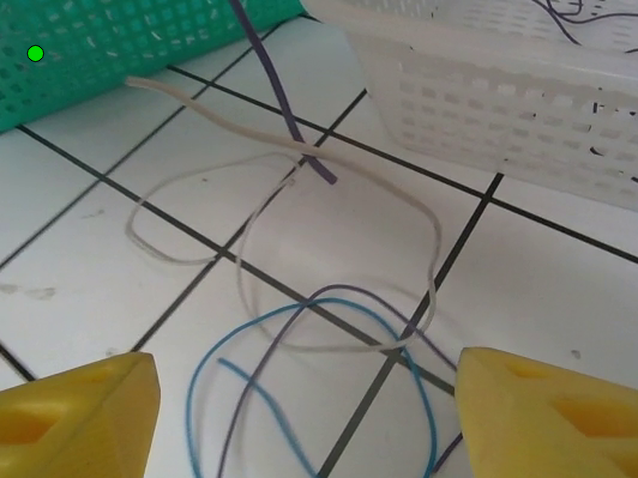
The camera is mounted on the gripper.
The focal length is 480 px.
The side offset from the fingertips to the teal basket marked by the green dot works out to 16.0 cm left.
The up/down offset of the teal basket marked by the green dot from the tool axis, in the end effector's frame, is 2.6 cm up.
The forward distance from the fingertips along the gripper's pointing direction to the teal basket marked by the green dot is 22.4 cm.
